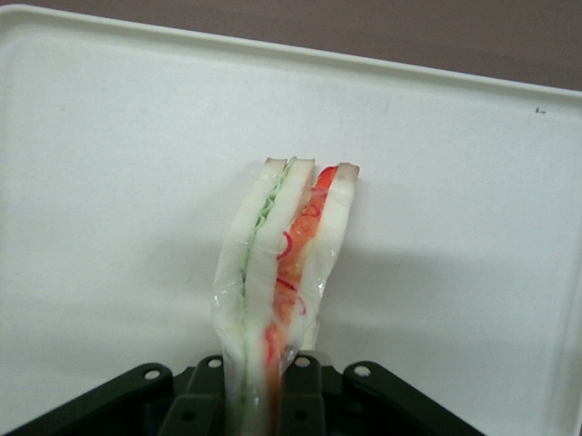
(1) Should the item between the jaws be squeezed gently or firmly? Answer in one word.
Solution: Gently
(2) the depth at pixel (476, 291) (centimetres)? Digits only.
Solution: 21.5
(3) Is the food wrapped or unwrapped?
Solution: It is wrapped in clear plastic.
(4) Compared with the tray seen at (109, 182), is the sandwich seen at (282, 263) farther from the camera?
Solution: no
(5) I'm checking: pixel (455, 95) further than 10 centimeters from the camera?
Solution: yes
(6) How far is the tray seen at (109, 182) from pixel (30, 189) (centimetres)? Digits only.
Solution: 4.5
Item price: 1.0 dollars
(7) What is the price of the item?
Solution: 1.0 dollars
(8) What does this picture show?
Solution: A black gripper is holding a plastic-wrapped sandwich above a white tray.
